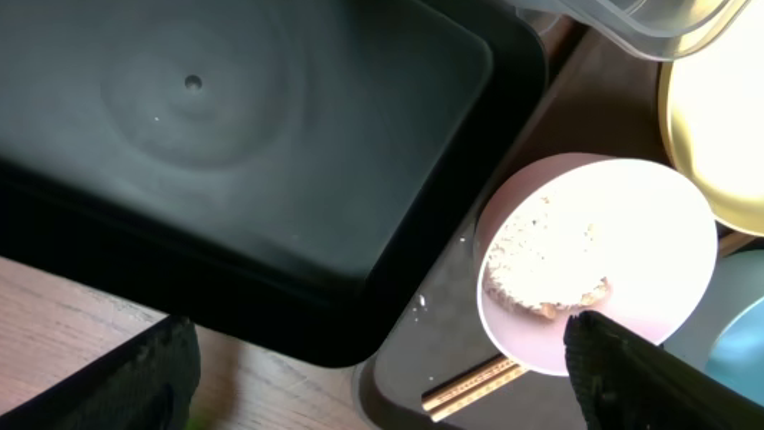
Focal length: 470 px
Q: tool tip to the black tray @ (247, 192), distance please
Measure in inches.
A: About 6.3 in
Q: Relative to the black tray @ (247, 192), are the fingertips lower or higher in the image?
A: Lower
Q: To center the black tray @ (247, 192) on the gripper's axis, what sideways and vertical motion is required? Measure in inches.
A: Left by 2.7 in and down by 1.7 in
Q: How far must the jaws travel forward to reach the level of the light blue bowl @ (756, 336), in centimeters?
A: About 16.0 cm
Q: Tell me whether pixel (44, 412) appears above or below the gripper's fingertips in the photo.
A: Below
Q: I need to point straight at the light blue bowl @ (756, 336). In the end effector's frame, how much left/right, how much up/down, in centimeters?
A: Right by 25.4 cm and down by 16.3 cm
